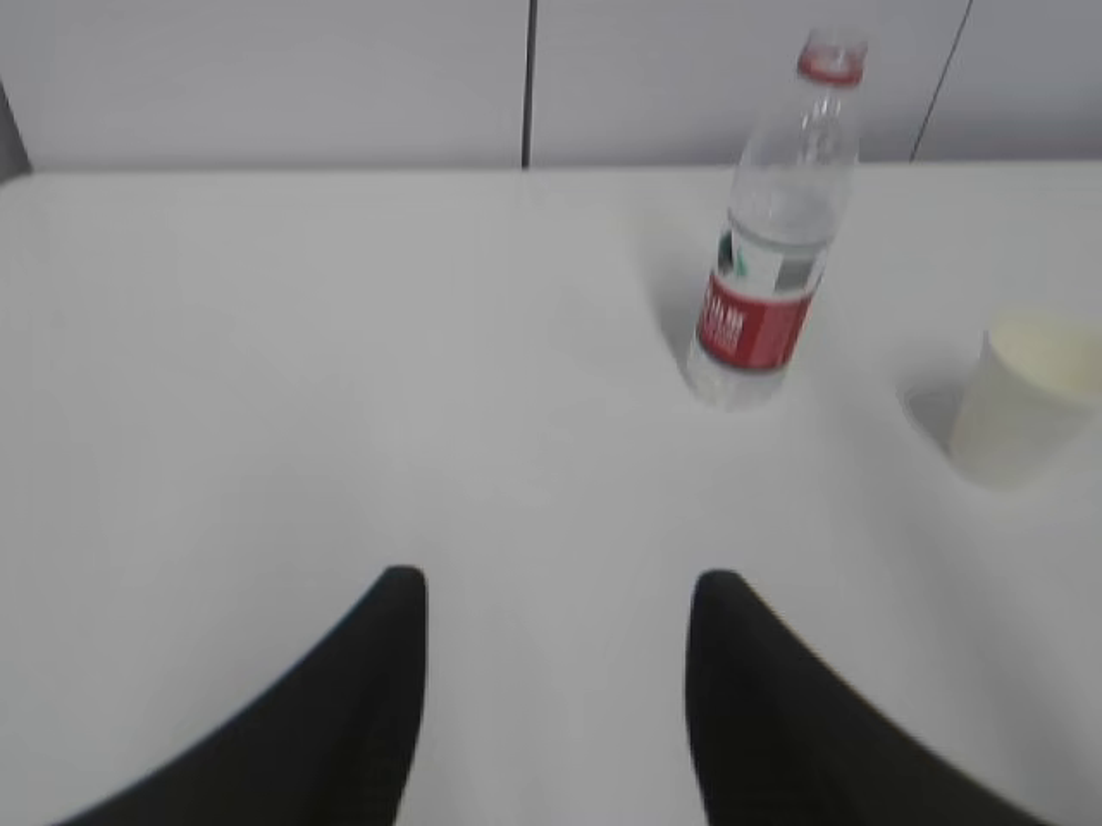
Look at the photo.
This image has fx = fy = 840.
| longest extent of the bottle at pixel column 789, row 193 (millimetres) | 219 |
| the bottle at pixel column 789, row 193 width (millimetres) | 58 |
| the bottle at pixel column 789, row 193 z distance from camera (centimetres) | 43.8 |
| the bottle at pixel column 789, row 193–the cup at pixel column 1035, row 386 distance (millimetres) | 163 |
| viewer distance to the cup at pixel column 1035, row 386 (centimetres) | 44.3 |
